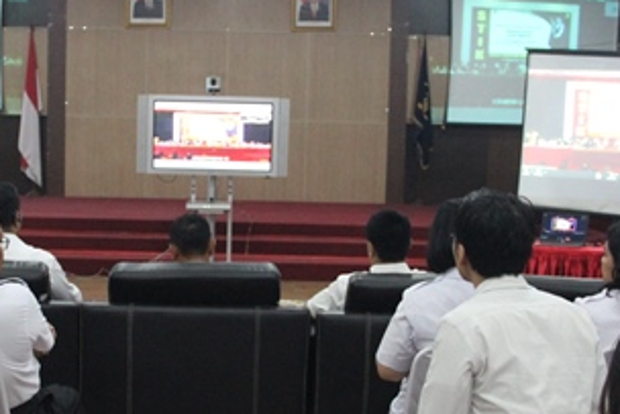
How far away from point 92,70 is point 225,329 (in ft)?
27.6

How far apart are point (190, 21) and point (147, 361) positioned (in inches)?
330

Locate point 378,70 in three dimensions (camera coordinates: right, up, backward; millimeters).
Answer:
(732, 1478, -12233)

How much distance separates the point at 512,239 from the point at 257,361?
179cm

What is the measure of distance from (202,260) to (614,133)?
5182 mm

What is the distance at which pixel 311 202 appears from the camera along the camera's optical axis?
40.2ft

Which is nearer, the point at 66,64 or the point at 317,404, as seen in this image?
the point at 317,404

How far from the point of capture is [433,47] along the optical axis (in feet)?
40.2

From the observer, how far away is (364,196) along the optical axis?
12.3 m

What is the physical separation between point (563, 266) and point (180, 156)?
3256 mm

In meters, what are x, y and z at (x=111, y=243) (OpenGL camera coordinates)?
(-1.81, -0.33, -9.95)

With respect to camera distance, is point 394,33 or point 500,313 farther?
point 394,33

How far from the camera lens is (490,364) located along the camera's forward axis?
2.42 metres

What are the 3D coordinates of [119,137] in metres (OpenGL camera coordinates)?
(-2.10, 0.76, -12.09)

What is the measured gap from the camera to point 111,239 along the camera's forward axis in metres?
9.95

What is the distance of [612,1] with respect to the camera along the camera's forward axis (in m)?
12.5

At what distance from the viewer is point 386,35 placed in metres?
12.2

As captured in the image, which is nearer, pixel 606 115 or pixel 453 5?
pixel 606 115

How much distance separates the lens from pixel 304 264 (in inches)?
383

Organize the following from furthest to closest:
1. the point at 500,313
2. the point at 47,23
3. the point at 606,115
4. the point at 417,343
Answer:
1. the point at 47,23
2. the point at 606,115
3. the point at 417,343
4. the point at 500,313

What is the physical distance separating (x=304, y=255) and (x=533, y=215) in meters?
7.42

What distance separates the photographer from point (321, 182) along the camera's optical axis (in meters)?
12.3

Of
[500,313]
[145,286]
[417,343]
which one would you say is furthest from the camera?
[145,286]
